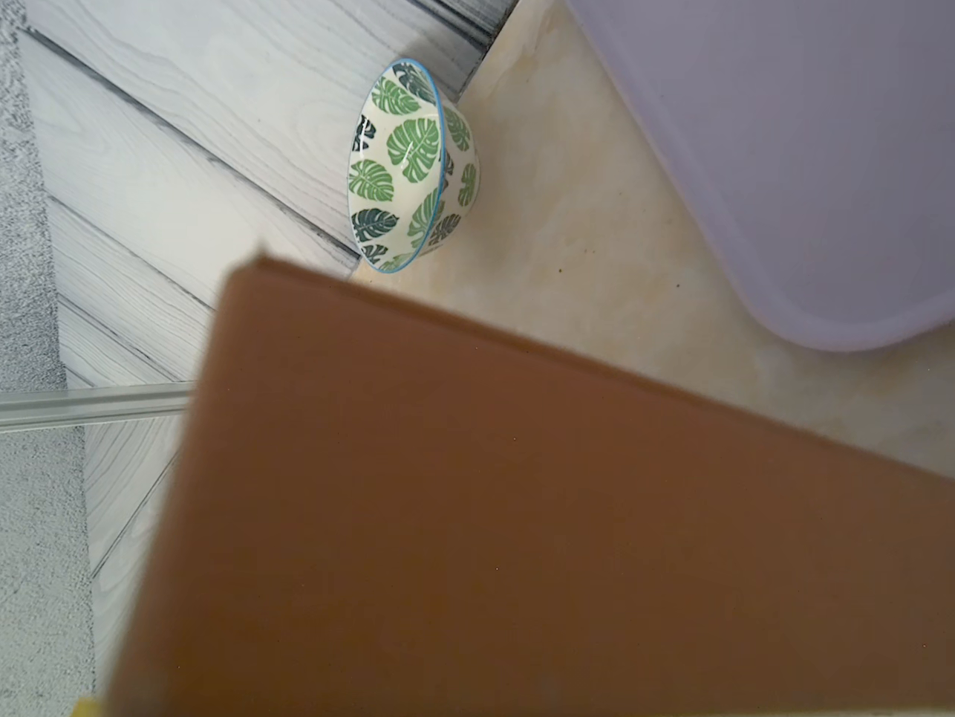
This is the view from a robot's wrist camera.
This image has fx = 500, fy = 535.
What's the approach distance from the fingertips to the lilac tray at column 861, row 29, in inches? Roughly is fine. 5 inches.
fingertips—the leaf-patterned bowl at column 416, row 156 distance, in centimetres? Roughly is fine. 31 centimetres.
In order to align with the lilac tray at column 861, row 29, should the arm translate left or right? Right.
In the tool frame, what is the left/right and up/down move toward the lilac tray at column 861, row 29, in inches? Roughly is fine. Right by 6 inches and up by 4 inches.
